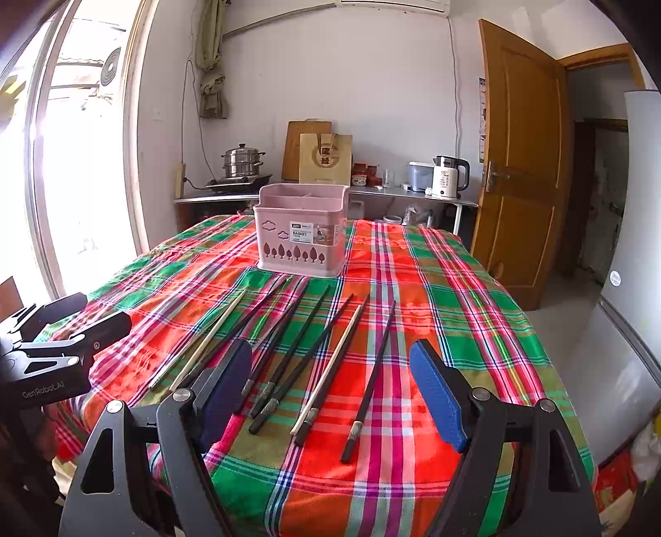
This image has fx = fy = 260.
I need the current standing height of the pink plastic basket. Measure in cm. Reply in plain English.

It's 12.3 cm tall.

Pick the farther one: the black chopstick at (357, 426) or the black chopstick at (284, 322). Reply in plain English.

The black chopstick at (284, 322) is more distant.

